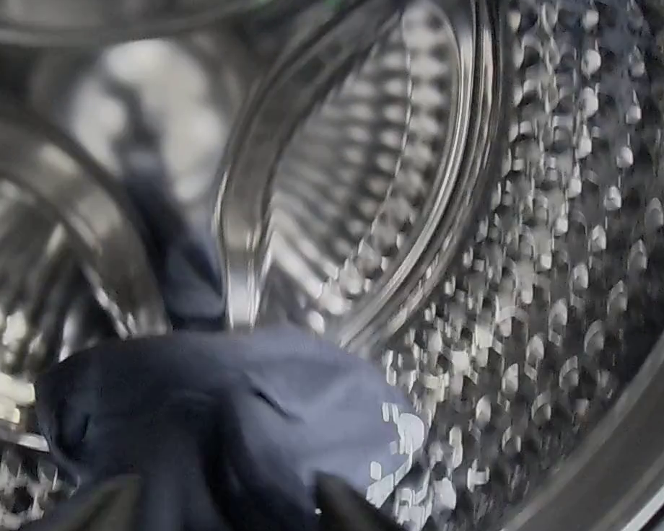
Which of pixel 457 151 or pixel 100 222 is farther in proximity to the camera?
pixel 457 151

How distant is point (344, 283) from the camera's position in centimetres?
31.6

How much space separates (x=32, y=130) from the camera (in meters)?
0.138

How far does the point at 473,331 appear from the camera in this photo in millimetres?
277

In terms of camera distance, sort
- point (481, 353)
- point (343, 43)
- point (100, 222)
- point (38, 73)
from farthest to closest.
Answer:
point (481, 353) > point (343, 43) > point (100, 222) > point (38, 73)

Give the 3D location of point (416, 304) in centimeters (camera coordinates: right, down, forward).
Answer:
(7.2, 3.2, 32.3)

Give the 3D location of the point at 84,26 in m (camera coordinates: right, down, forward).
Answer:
(-0.106, -0.116, 0.131)

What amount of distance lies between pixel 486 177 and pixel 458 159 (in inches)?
1.07

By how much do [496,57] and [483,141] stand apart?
0.210 ft

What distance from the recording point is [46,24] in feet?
0.400

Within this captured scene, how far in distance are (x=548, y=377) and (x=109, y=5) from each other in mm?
317

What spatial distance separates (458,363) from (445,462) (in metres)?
0.071

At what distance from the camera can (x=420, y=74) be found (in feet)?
0.902

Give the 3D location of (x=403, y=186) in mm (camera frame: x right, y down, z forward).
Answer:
(59, -63, 308)

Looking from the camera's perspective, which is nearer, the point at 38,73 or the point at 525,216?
the point at 38,73

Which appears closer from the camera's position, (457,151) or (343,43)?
(343,43)

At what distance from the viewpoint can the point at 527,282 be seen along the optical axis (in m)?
0.257

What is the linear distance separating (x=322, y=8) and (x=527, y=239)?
200 millimetres

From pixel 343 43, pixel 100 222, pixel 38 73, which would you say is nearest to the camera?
pixel 38 73

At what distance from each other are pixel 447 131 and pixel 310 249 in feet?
0.488

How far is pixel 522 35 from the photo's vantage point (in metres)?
0.239

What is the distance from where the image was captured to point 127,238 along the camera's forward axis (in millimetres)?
183

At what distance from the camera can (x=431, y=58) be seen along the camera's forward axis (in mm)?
271
